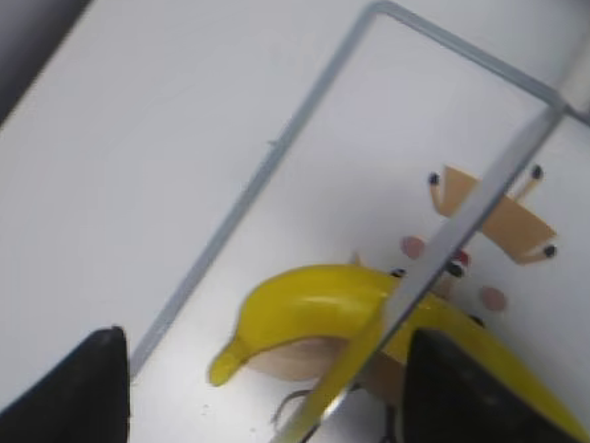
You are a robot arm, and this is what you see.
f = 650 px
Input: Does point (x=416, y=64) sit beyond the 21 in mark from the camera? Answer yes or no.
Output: No.
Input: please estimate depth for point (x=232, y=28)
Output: 36.4 cm.
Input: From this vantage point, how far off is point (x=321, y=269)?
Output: 32.3 cm.
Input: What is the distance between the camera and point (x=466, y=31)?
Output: 35.0 cm.
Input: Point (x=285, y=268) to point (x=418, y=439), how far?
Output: 22.9 cm.
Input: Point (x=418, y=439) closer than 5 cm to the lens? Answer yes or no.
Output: No.
